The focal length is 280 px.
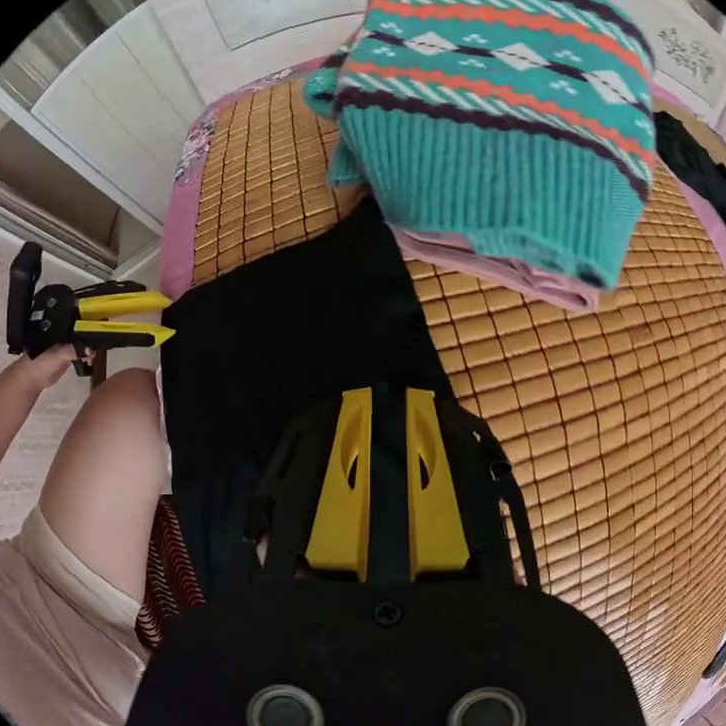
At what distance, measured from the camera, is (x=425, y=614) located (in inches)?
1.51

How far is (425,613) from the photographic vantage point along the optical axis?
0.127 feet

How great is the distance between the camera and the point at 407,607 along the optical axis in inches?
1.58

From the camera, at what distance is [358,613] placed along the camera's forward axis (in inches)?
1.57

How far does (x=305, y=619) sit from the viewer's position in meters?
0.039

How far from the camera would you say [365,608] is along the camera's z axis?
0.133 ft

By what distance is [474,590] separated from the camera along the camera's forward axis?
0.041m
